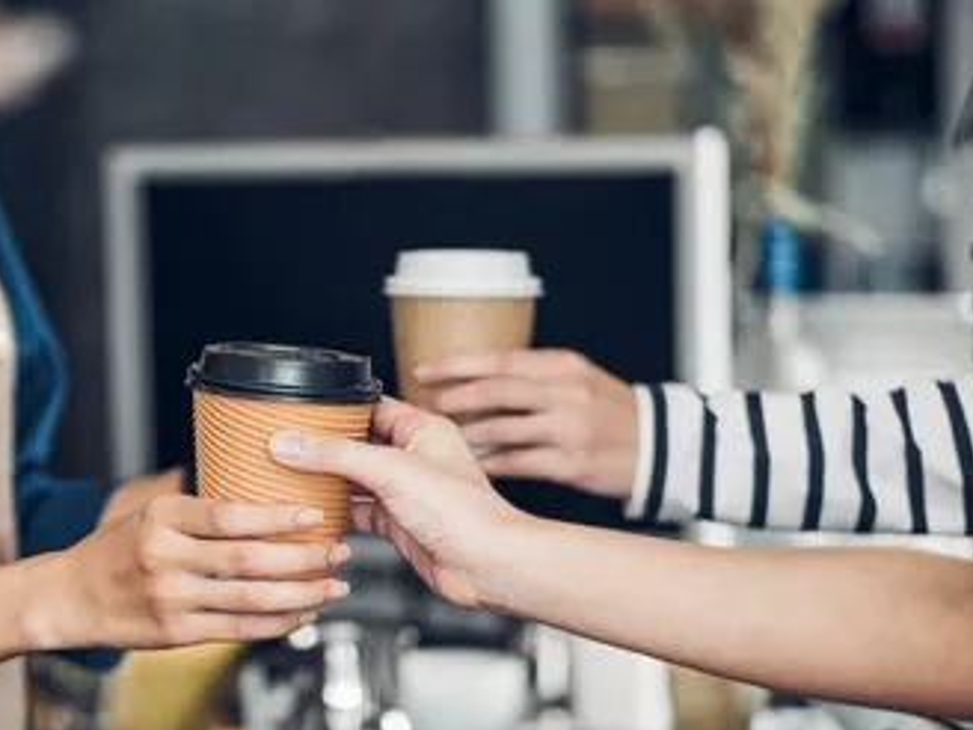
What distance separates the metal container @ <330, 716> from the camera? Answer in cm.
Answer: 185.9 centimetres.
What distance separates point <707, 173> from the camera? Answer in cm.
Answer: 200.4 centimetres.
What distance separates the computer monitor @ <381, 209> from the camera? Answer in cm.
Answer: 205.3 centimetres.
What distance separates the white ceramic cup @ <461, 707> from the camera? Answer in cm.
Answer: 192.9 centimetres.
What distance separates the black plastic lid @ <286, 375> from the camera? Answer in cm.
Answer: 136.2 centimetres.
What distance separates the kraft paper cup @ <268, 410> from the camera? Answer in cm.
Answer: 136.4 centimetres.
